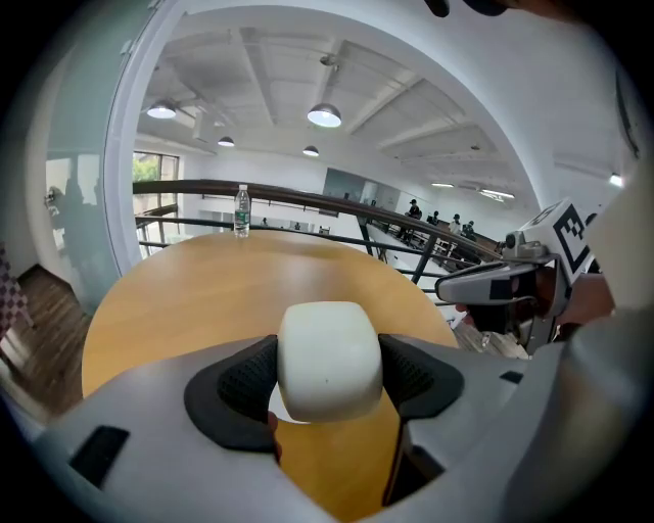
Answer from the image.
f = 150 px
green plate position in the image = can't see any green plate
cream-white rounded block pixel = (329, 359)
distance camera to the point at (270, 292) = 36 centimetres
